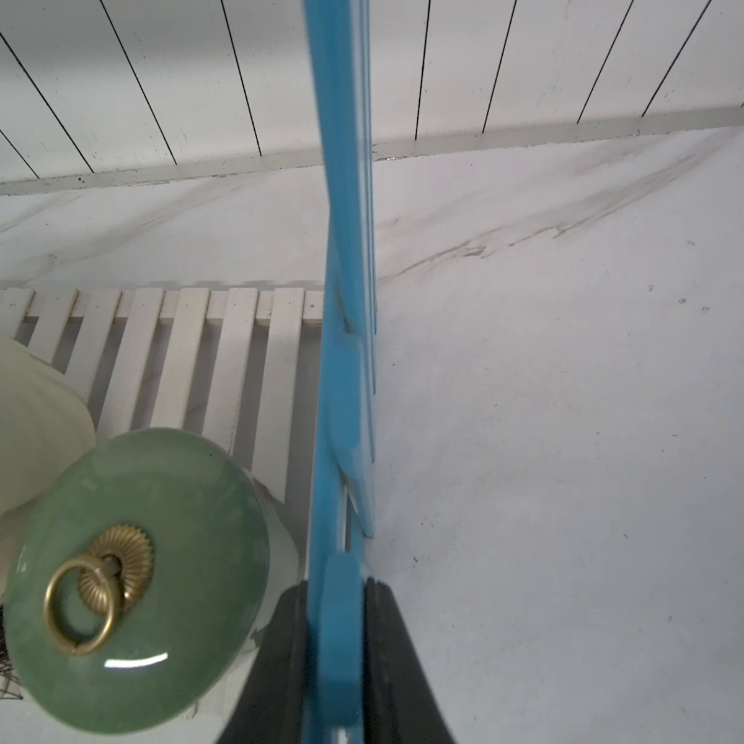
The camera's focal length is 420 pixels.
Give me the side offset to the green canister at (175, 515), measured from the fingertips. Tell me briefly. -> Maybe 4.8 cm left.
Quick check: fingertips to the green canister at (175, 515), along the approach axis, how far? Tell me briefly. -> Close to 2.8 cm.
